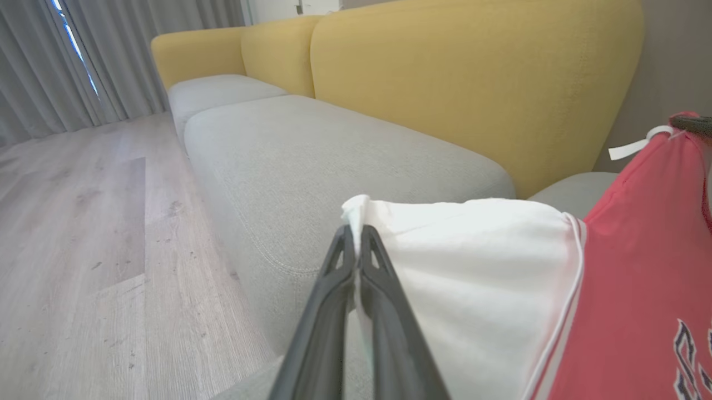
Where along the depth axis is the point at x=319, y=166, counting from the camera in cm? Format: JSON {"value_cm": 55.6}
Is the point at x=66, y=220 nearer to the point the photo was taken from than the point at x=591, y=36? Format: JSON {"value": false}
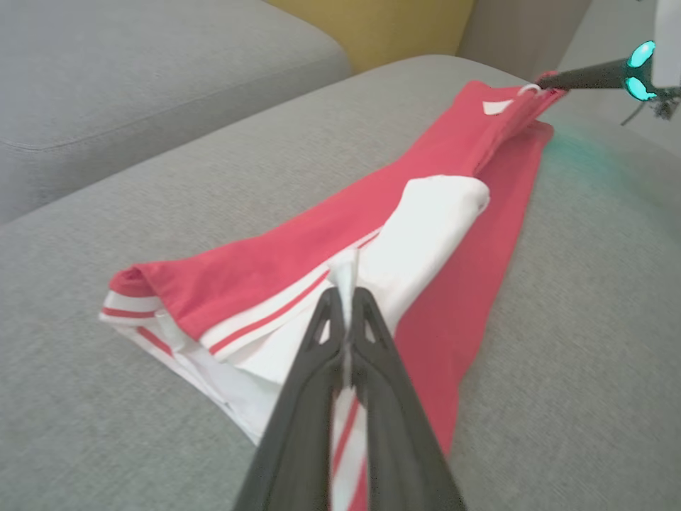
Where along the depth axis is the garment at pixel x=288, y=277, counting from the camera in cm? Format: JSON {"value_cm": 18.8}
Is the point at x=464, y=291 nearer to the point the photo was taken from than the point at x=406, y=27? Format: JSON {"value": true}
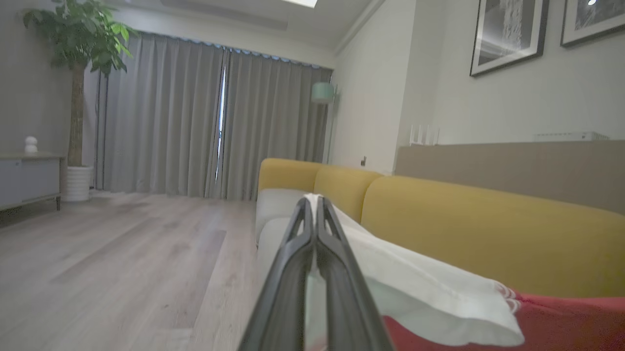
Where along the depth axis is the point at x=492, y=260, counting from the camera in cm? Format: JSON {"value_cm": 68.6}
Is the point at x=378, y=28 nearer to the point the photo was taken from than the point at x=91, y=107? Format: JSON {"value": true}
